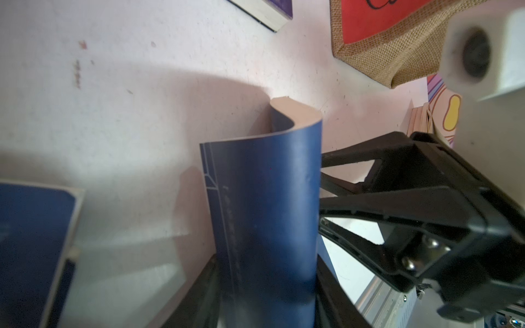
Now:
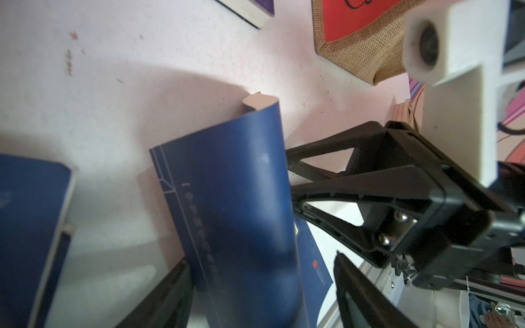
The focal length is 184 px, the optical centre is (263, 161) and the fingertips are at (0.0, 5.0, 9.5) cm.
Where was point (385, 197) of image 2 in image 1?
[415, 221]
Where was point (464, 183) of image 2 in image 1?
[508, 211]
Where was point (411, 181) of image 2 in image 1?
[445, 206]
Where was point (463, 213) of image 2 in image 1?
[505, 245]
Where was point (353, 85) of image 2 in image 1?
[370, 89]
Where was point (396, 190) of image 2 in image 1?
[428, 214]
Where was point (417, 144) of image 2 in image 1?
[448, 160]
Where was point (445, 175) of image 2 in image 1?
[484, 199]
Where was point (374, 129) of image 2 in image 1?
[399, 141]
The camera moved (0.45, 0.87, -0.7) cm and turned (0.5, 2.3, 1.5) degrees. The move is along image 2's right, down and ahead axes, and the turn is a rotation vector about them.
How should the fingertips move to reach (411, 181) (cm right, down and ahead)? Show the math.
Same point in image 1: (445, 206)
Lens distortion: small
With the camera's turn undone = (445, 206) rotated by (-0.5, -2.3, -1.5) degrees = (432, 201)
Shift in x = 432 - 411 = 21 px
Pixels from centre = 432 - 263 = 169 px
Depth = (focal length × move right - pixels from centre × move ahead) / shift = (184 × 0.45 - 169 × (-0.7)) / 21 = (82.8 - (-118.3)) / 21 = 201.1 / 21 = 9.6 cm
Right of the camera = (x - centre x) × depth / focal length = (411 - 263) × 9.6 / 184 = 7.7 cm
Down from the camera = (y - centre y) × depth / focal length = (181 - 161) × 9.6 / 184 = 1.0 cm
From the fingertips = (right, down, depth) - fingertips = (7.7, 1.0, 9.6) - (0.0, 5.0, 9.5) = (7.7, -4.0, 0.1) cm
Would closing now pinch that exact spot? no
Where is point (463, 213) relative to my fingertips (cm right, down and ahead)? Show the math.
Same point in image 1: (505, 245)
Lens distortion: small
With the camera's turn undone = (505, 245) rotated by (-0.5, -2.3, -1.5) degrees = (489, 237)
Shift in x = 489 - 463 = 26 px
Pixels from centre = 489 - 263 = 226 px
Depth = (focal length × move right - pixels from centre × move ahead) / shift = (184 × 0.45 - 226 × (-0.7)) / 26 = (82.8 - (-158.2)) / 26 = 241 / 26 = 9.3 cm
Right of the camera = (x - centre x) × depth / focal length = (463 - 263) × 9.3 / 184 = 10.1 cm
Down from the camera = (y - centre y) × depth / focal length = (213 - 161) × 9.3 / 184 = 2.6 cm
From the fingertips = (right, down, depth) - fingertips = (10.1, 2.6, 9.3) - (0.0, 5.0, 9.5) = (10.1, -2.4, -0.2) cm
Would closing now pinch that exact spot? no
